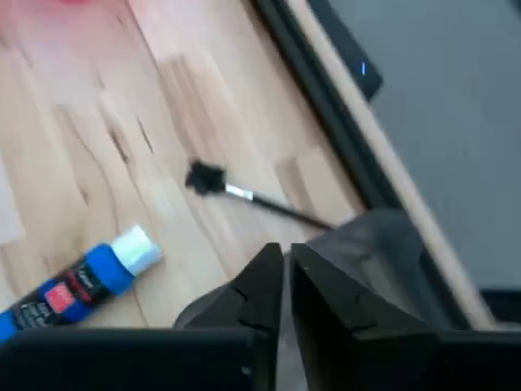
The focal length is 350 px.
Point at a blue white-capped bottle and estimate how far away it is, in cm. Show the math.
Location: (74, 292)
Opposite edges: (61, 272), (90, 312)
Size in pixels = √((90 − 61)² + (312 − 272)²) = 49 px
Physical size ≈ 3.0 cm
Depth = focal length × physical size / size in pixels = 350 × 3.0 / 49 = 21.4 cm
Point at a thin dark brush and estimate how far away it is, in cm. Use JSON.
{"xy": [255, 198], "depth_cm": 25.8}
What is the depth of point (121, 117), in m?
0.269
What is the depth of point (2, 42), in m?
0.278
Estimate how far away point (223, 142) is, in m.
0.269
